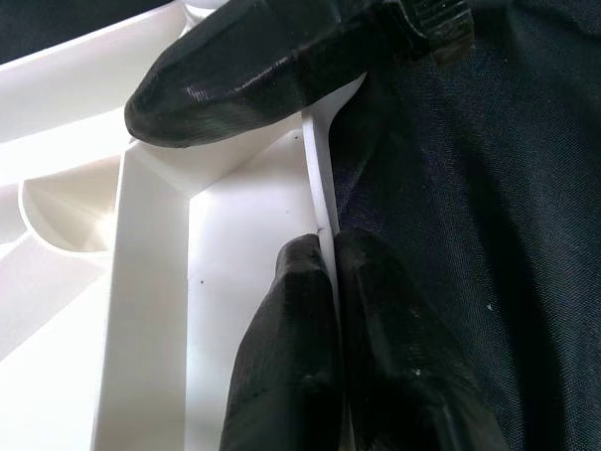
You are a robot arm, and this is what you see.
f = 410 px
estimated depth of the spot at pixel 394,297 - 66 mm
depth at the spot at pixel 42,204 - 130 mm
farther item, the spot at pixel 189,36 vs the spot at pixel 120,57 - the spot at pixel 120,57
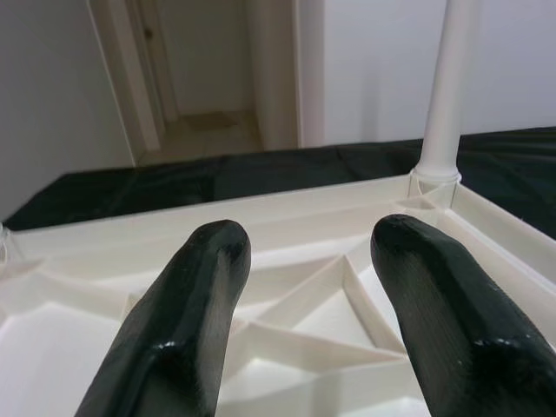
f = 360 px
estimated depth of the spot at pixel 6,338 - 233 mm
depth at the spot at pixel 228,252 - 83 mm
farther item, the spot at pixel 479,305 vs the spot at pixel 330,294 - the spot at pixel 330,294
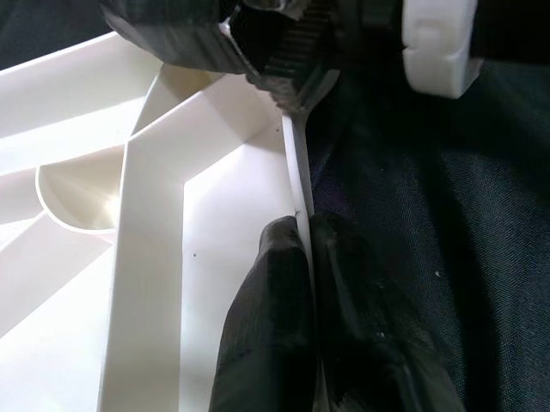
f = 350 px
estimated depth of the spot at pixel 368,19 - 66 mm
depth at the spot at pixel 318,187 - 119 mm
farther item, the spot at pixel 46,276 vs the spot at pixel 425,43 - the spot at pixel 46,276
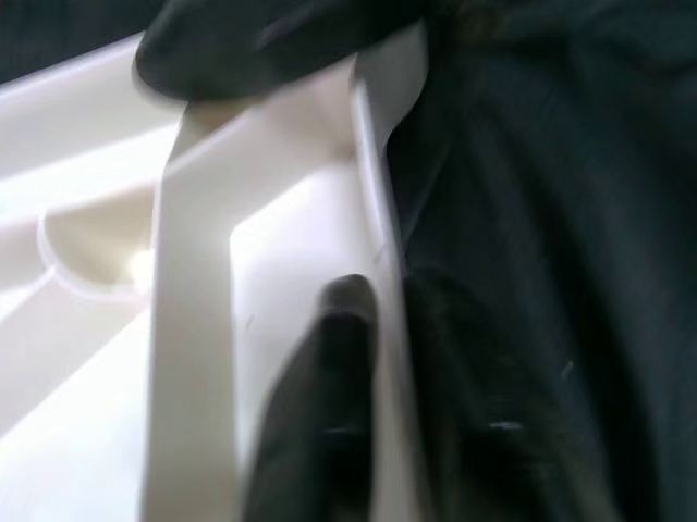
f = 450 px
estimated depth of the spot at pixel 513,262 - 106 mm
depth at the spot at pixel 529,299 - 102 mm
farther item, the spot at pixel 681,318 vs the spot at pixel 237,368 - the spot at pixel 237,368
